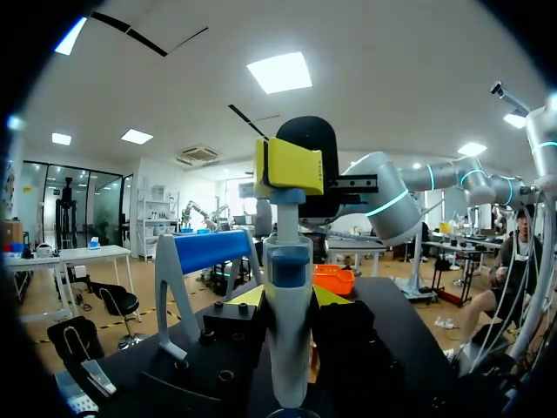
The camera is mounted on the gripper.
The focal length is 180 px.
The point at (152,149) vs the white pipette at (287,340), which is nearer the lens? the white pipette at (287,340)
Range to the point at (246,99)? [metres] 2.08 m
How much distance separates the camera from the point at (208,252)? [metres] 0.34 m
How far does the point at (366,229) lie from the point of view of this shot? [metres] 5.04 m
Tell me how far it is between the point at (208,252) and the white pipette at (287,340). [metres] 0.30 m
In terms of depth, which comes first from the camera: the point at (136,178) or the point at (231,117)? the point at (231,117)
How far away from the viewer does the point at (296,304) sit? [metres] 0.09 m
